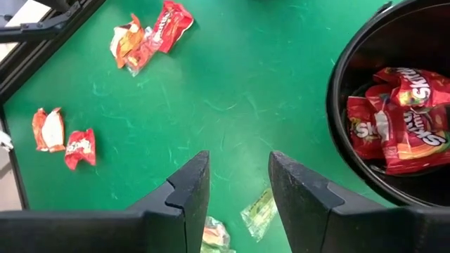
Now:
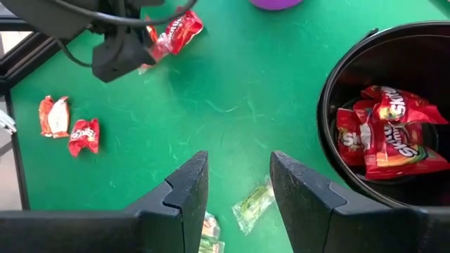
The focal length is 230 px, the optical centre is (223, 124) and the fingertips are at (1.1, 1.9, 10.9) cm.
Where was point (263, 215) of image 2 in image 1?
[274, 219]
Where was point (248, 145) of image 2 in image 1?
[252, 144]
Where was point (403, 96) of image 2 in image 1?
[424, 77]
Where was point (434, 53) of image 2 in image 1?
out of view
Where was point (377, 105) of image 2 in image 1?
[396, 90]
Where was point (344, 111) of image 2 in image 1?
[355, 99]
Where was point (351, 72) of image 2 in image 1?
[362, 55]
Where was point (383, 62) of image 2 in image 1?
[395, 40]
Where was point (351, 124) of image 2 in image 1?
[365, 113]
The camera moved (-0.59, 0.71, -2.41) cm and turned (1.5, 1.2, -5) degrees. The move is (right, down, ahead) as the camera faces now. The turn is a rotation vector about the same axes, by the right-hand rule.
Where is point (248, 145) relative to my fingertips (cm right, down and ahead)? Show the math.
Same point in image 1: (252, 144)
Lens distortion: small
With the camera's turn undone = (252, 144) rotated by (-1.5, -1.2, 5) degrees = (245, 152)
Parallax in y = 152 - 145 = 7 px, too small to triangulate
Depth ≈ 31.6 cm
Right of the camera = (x - centre x) · depth / focal length = (248 - 223) · 31.6 / 230 = 3.4 cm
Down from the camera = (y - centre y) · depth / focal length = (145 - 124) · 31.6 / 230 = 2.9 cm
Offset = (right, down, depth) - fingertips = (3.4, 2.9, 31.6) - (1.1, 1.9, 10.9) = (2.3, 1.0, 20.7) cm
Is that point where the fingertips would close? no
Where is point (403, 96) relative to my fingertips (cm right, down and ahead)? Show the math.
Same point in image 1: (424, 77)
Lens distortion: small
With the camera's turn undone = (424, 77) rotated by (-1.5, -1.2, 5) degrees = (418, 101)
Parallax in x = 418 - 403 = 15 px
Pixels from centre = 418 - 223 = 195 px
Depth = (focal length · move right - pixels from centre · move ahead) / parallax = (230 · (-0.59) - 195 · (-2.41)) / 15 = (-135.7 - (-469.95)) / 15 = 334.25 / 15 = 22.3 cm
Right of the camera ≈ 17.6 cm
Down from the camera ≈ -2.8 cm
Offset = (right, down, depth) - fingertips = (17.6, -2.8, 22.3) - (1.1, 1.9, 10.9) = (16.5, -4.7, 11.4) cm
Is that point where the fingertips would close? no
